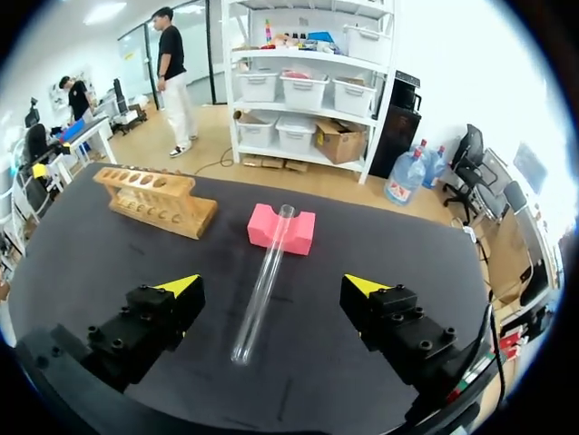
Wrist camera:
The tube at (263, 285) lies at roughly 21.6 centimeters from the camera.
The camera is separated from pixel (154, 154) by 177.8 centimeters.
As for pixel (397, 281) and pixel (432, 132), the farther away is pixel (432, 132).
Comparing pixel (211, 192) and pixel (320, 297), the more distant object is pixel (211, 192).
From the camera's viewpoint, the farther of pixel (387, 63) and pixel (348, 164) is pixel (348, 164).
